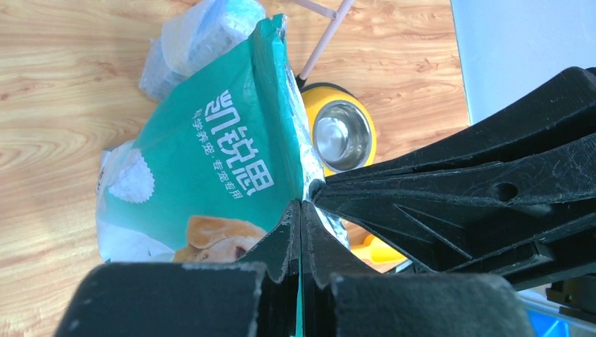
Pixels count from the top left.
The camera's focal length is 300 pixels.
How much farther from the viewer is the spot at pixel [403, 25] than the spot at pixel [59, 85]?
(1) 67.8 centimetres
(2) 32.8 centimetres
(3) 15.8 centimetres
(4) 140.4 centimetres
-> (2)
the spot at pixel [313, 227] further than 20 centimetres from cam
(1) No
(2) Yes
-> (1)
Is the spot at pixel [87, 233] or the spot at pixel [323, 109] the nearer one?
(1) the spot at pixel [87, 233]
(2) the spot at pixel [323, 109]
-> (1)
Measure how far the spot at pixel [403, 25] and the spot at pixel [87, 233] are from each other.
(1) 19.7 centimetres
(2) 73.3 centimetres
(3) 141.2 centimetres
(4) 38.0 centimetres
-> (2)
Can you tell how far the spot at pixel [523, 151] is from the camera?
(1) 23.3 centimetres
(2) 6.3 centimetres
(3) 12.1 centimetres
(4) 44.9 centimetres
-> (3)
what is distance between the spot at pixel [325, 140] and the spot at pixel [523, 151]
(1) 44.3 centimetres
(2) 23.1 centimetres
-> (1)
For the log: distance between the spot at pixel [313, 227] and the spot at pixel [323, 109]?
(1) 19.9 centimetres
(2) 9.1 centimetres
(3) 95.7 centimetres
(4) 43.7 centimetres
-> (4)
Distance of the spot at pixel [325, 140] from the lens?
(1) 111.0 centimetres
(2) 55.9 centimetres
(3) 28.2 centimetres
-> (2)
